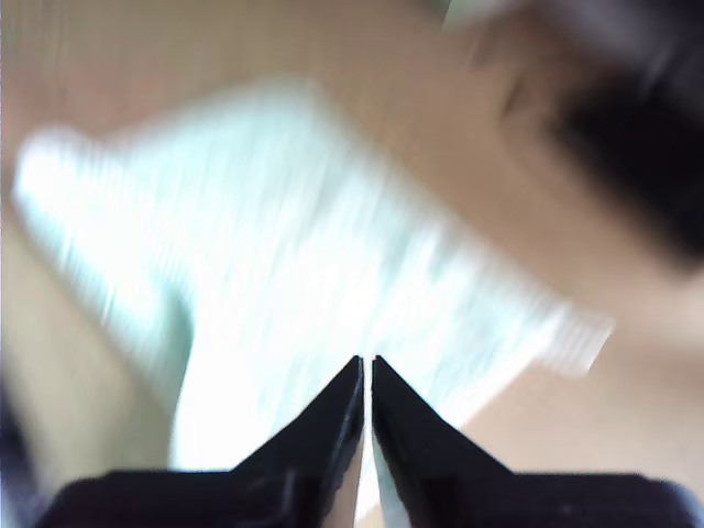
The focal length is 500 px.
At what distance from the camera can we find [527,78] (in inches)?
17.00

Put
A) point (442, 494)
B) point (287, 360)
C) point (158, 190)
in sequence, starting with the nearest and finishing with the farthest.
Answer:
point (442, 494)
point (287, 360)
point (158, 190)

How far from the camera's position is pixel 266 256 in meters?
0.307

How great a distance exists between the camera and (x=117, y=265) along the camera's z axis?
29.5 cm

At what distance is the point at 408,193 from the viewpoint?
35.4 cm

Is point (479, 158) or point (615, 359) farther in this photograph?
point (479, 158)

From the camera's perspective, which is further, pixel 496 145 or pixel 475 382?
pixel 496 145

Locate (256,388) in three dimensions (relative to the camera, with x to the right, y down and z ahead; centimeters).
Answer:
(-5.6, 6.7, 27.4)

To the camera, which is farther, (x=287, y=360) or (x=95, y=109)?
(x=95, y=109)

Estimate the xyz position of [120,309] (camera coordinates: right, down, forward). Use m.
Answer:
(-0.136, 0.024, 0.285)

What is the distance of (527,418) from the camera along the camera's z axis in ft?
0.947

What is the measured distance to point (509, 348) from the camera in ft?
1.010

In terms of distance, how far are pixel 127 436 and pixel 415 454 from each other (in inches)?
8.73

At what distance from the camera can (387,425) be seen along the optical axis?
95 mm

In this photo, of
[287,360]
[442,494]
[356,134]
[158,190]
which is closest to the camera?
[442,494]

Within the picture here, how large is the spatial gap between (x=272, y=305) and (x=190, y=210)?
0.085 m

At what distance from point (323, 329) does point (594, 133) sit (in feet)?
0.923

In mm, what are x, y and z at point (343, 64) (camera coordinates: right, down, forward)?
(-13, -166, 409)

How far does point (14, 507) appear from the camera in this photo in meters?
0.235

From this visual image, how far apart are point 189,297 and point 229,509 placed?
0.822 ft

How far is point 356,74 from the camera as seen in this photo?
1.332 ft

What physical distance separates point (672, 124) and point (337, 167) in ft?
0.948
